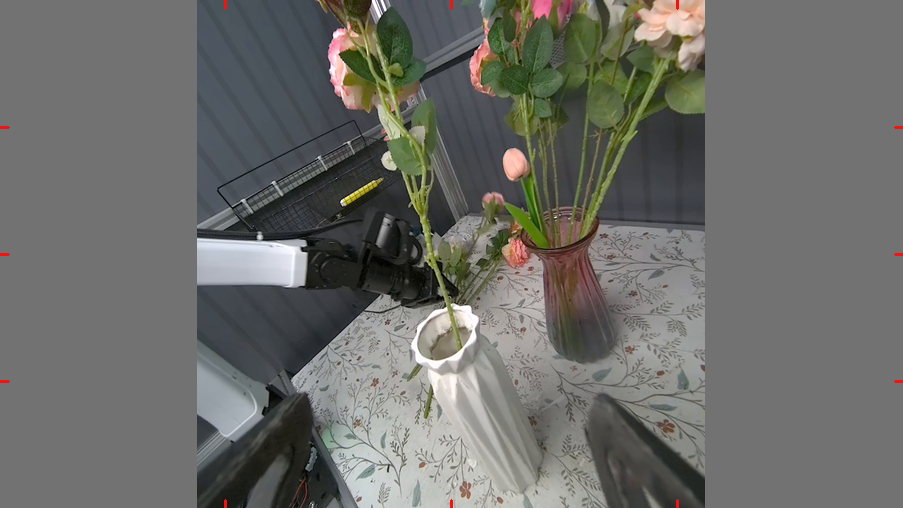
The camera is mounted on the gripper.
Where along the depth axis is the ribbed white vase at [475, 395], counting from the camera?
26.7 cm

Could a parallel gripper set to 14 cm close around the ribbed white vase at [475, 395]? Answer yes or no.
Yes

